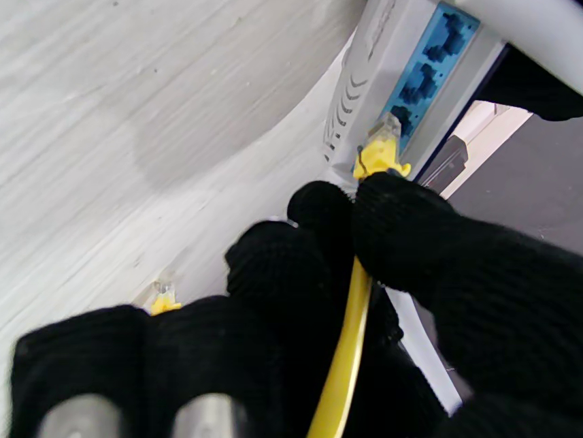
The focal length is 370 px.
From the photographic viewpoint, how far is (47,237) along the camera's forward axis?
157 millimetres

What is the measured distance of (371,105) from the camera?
127mm

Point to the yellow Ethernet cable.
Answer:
[341, 368]

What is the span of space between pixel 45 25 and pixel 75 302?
5.50 inches

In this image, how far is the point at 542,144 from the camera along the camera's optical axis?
1.703 ft

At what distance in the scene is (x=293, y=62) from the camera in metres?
0.20

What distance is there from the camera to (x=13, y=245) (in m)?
0.15

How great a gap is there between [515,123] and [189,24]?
556 millimetres

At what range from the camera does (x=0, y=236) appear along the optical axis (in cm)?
14.1

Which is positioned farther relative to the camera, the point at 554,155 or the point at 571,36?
the point at 554,155

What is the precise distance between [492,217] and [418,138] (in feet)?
1.43

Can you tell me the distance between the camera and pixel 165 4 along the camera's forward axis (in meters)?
0.13

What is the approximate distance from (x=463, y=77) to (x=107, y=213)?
0.504 feet

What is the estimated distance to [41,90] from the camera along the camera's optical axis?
117mm

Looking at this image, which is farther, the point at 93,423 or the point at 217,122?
the point at 217,122

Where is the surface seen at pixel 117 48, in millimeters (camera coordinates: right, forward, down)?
(-55, 125, -55)

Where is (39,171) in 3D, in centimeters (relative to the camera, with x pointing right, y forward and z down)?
(-8.5, 13.5, -1.6)

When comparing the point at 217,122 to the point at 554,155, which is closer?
the point at 217,122
